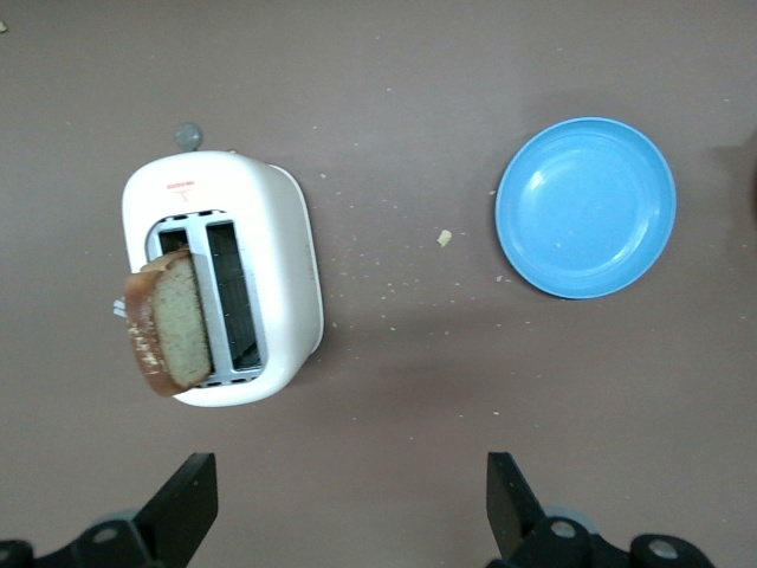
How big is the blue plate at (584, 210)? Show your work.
Real size ≈ 19.8 cm
Edge pixels: (520, 273), (650, 142)
Size in the image = √((650 − 520)² + (273 − 142)²) = 185 px
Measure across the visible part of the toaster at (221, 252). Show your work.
Real size ≈ 21.6 cm
Edge pixels: (201, 152), (251, 401)
Size in the image = √((251 − 201)² + (401 − 152)²) = 254 px
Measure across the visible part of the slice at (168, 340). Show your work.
Real size ≈ 10.3 cm
Edge pixels: (153, 260), (179, 393)
Size in the image = √((179 − 153)² + (393 − 260)²) = 136 px
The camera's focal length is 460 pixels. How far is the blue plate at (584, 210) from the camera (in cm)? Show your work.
Distance = focal length × real size / size in the image = 460 × 19.8 / 185 = 49.2 cm
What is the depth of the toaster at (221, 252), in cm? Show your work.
Distance = focal length × real size / size in the image = 460 × 21.6 / 254 = 39.1 cm
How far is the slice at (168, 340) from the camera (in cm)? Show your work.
Distance = focal length × real size / size in the image = 460 × 10.3 / 136 = 34.8 cm
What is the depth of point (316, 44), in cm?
51.0
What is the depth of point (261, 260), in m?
0.384
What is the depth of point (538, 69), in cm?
50.9
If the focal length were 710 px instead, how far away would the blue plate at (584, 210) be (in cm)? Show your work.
Distance = focal length × real size / size in the image = 710 × 19.8 / 185 = 76.0 cm
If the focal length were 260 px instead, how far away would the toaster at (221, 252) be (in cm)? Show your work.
Distance = focal length × real size / size in the image = 260 × 21.6 / 254 = 22.1 cm
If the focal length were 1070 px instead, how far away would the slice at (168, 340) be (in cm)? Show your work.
Distance = focal length × real size / size in the image = 1070 × 10.3 / 136 = 81.0 cm
